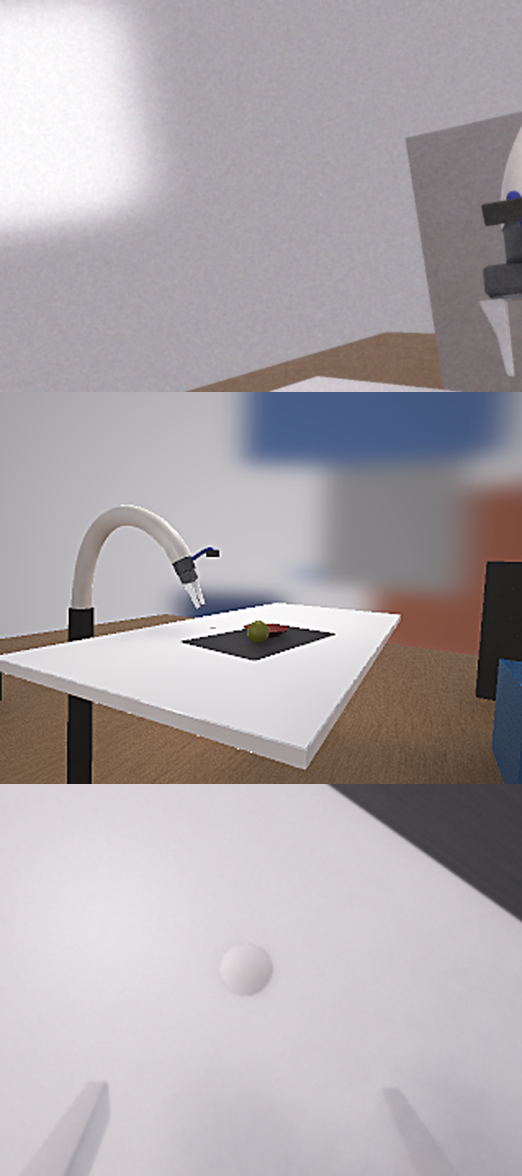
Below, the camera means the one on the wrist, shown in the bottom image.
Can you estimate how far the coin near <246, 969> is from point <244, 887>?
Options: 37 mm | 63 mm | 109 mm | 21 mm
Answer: 37 mm
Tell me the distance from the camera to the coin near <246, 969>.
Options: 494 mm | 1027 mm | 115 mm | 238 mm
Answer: 238 mm
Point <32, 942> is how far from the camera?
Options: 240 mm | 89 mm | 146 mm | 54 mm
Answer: 240 mm
